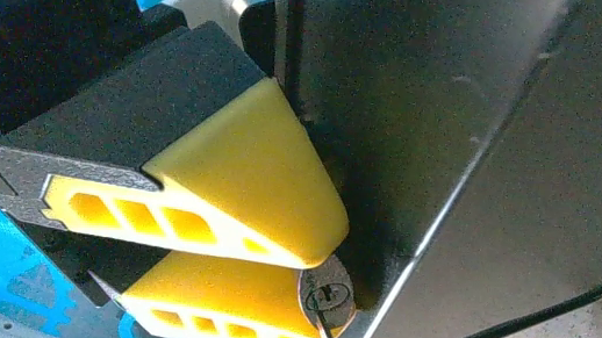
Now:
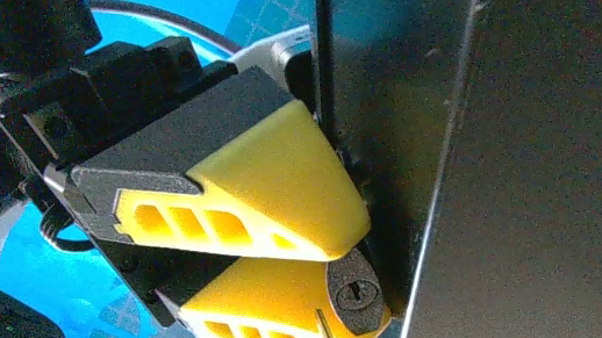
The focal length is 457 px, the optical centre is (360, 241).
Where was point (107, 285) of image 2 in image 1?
[16, 254]
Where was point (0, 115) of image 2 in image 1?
out of view
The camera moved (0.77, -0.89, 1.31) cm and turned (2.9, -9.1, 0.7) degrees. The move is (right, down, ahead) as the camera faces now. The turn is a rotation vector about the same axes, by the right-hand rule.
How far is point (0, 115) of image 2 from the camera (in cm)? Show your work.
Match in image 1: out of view, so can't triangulate
Depth ≈ 11.9 cm
